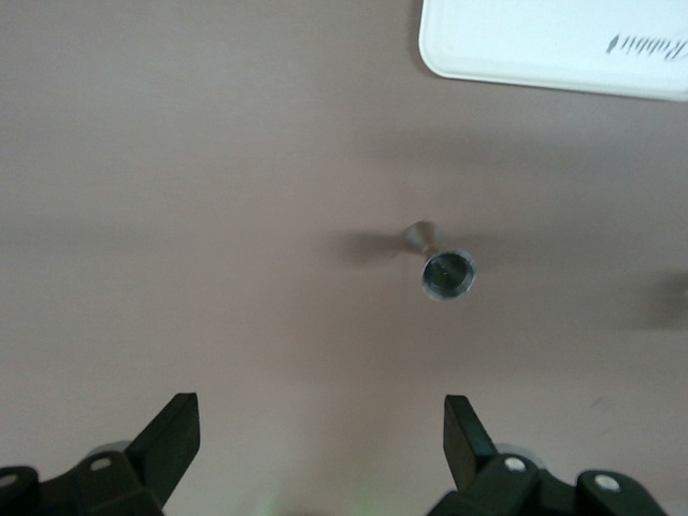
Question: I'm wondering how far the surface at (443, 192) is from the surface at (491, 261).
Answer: I get 104 millimeters.

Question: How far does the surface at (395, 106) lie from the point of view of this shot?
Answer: Roughly 431 millimeters from the viewpoint.

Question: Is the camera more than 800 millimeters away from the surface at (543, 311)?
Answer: No

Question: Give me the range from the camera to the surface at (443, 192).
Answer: 463 millimeters from the camera.

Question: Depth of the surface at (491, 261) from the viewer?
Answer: About 492 millimeters from the camera.

